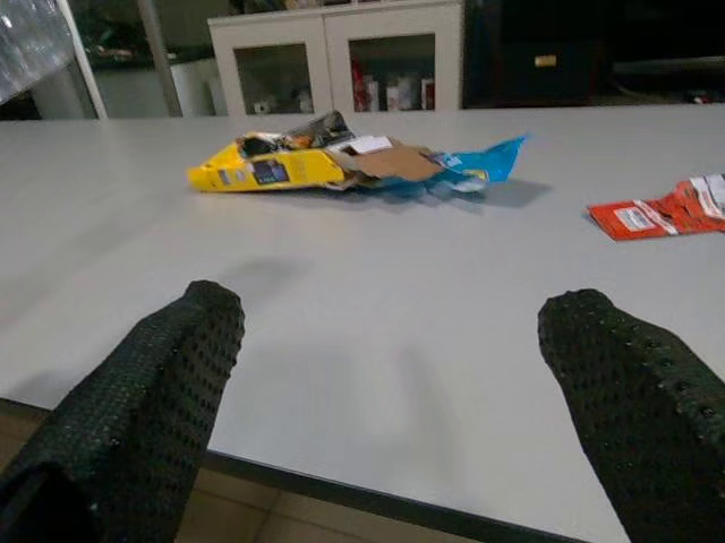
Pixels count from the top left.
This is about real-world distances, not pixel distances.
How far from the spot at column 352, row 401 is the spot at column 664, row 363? The distance is about 16.9 cm.
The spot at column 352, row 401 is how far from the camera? Roughly 22.2 cm from the viewpoint.
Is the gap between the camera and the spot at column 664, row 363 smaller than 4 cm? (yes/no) No.
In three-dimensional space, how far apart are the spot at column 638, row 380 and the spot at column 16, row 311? 38.9 cm or so.
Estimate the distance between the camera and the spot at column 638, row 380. Approximately 7.0 cm.
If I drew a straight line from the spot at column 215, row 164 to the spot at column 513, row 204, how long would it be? That's roughly 33.6 cm.
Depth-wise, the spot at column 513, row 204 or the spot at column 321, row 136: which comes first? The spot at column 513, row 204 is nearer the lens.
